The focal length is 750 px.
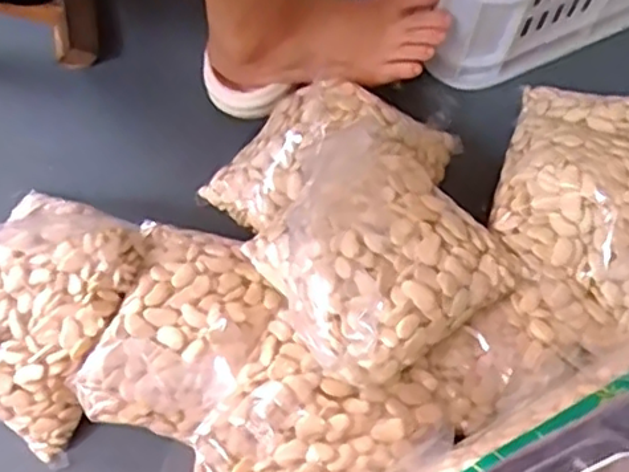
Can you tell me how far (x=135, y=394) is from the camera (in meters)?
0.550

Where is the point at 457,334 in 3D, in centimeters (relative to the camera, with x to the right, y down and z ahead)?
(10.9, 7.5, 57.0)

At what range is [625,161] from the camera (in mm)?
568

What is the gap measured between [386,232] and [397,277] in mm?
34

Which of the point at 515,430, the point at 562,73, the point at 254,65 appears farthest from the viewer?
the point at 562,73

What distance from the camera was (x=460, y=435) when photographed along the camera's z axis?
534 mm

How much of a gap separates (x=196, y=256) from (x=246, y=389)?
115mm

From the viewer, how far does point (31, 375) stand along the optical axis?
550mm

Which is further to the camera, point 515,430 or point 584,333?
point 584,333

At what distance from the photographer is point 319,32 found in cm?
62.6

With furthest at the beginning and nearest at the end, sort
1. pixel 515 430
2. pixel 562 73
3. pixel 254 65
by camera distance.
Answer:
1. pixel 562 73
2. pixel 254 65
3. pixel 515 430

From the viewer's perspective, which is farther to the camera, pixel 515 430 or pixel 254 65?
pixel 254 65

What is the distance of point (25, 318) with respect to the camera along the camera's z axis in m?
0.569

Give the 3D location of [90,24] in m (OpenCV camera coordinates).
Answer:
(-0.206, -0.194, 0.689)

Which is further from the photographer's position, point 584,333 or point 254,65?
point 254,65

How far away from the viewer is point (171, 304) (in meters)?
0.570

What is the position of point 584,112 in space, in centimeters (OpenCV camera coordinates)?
(22.9, -10.5, 63.0)

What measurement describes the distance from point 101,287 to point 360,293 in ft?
0.665

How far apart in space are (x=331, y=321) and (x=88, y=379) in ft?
0.611

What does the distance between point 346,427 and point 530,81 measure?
0.386 meters

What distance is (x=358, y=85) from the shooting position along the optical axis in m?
0.634

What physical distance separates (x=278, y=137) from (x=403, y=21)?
147 mm

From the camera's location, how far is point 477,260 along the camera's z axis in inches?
21.57
